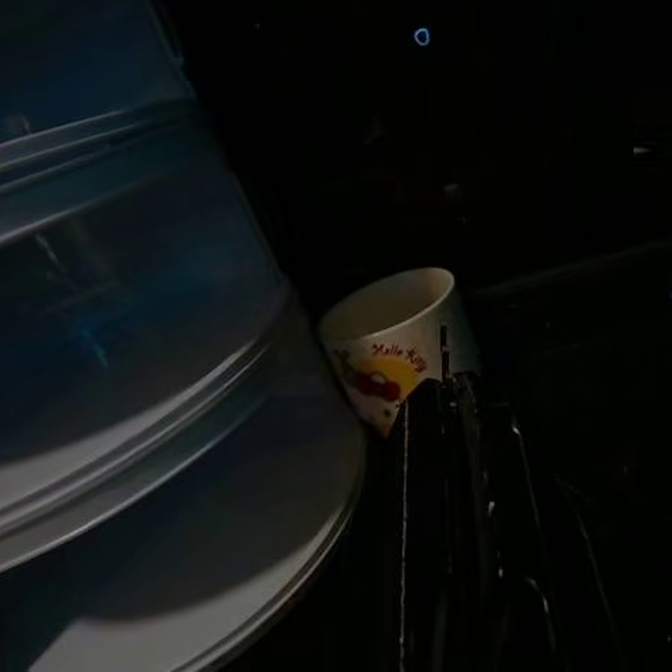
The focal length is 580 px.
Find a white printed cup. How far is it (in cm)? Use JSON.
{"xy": [391, 333], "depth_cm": 31.4}
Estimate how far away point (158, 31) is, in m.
0.28
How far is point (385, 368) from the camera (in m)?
0.32
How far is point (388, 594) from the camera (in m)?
0.06
